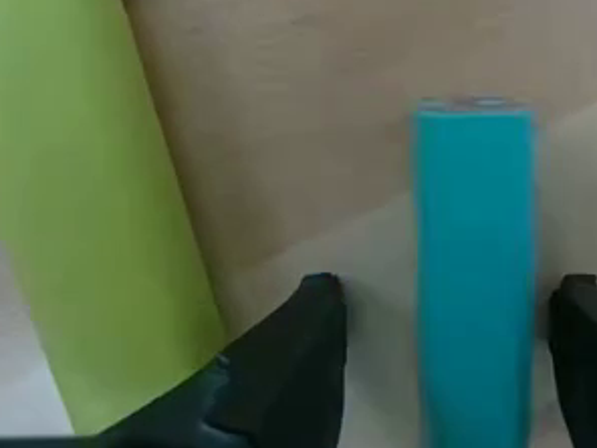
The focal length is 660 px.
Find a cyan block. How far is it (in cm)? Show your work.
Pixel: (474, 305)
Edges: (416, 322), (533, 322)
Size in the image = 533 - 416 = 117 px
Real size ≈ 1.6 cm
Depth = focal length · real size / size in the image = 660 · 1.6 / 117 = 9.0 cm
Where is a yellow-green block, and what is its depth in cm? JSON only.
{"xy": [63, 166], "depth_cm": 8.5}
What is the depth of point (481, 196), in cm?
8.4
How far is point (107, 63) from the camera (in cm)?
8.5
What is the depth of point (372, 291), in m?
0.103
